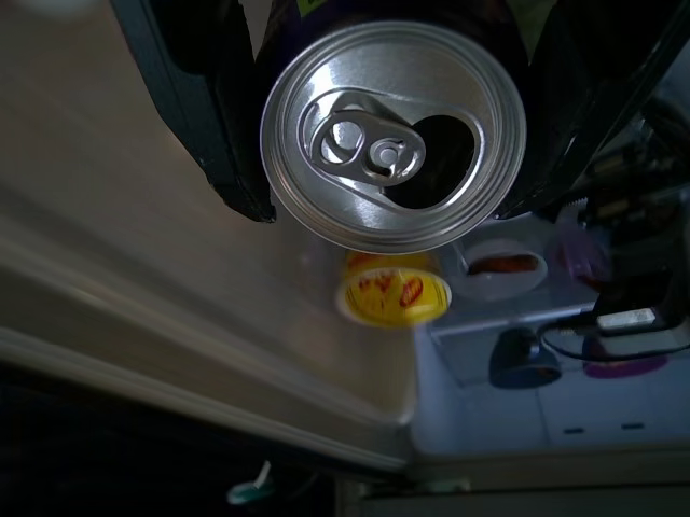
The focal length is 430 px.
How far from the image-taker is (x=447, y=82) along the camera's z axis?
2.92 inches

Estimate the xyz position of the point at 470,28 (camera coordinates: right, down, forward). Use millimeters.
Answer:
(20, -39, 68)

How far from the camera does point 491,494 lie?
350 millimetres

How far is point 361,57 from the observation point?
72 millimetres

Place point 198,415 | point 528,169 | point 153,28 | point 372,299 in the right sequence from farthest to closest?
point 372,299, point 198,415, point 528,169, point 153,28

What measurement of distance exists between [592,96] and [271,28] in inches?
2.23

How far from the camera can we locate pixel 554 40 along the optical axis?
0.230ft

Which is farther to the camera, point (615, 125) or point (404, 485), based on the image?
point (404, 485)

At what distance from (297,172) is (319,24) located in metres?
0.03

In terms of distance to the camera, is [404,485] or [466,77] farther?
[404,485]

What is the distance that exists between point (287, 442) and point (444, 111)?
8.55 inches

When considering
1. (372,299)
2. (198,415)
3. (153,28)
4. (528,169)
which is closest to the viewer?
(153,28)

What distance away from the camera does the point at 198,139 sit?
0.07 m

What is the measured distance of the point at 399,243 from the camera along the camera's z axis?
0.10 meters

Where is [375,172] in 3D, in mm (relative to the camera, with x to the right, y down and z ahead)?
(6, -19, 85)

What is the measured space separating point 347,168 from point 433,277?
0.24 meters

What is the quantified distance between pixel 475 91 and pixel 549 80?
0.01 meters

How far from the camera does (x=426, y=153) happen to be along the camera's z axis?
84mm

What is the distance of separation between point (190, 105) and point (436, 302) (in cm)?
29.3

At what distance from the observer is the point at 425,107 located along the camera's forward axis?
7.7 centimetres

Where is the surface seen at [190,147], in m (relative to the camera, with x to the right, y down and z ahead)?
(-0.028, -0.022, 0.076)

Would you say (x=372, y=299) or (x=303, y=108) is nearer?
(x=303, y=108)

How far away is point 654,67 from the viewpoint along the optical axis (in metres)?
0.06
